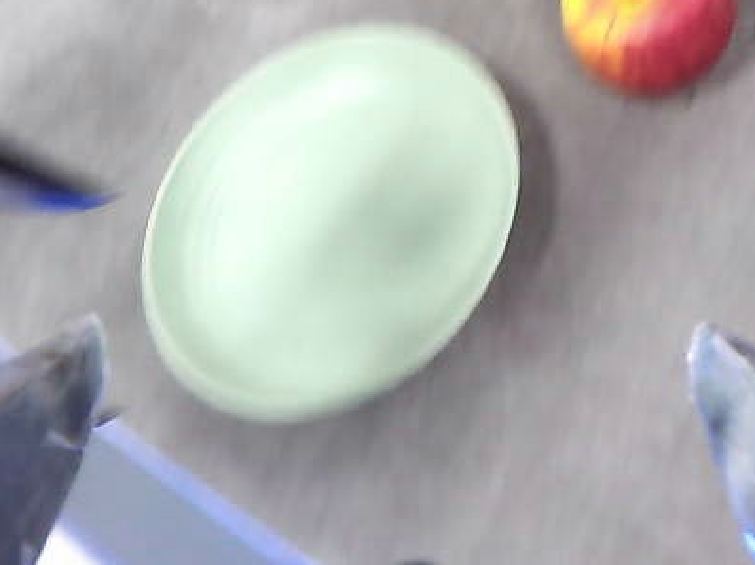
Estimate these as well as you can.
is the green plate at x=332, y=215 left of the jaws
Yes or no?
yes
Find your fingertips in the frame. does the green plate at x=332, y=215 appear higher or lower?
higher
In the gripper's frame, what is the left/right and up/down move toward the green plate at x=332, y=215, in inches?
left: 1.4 inches; down: 4.0 inches
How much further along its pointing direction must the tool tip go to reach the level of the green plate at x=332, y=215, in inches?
11.3 inches
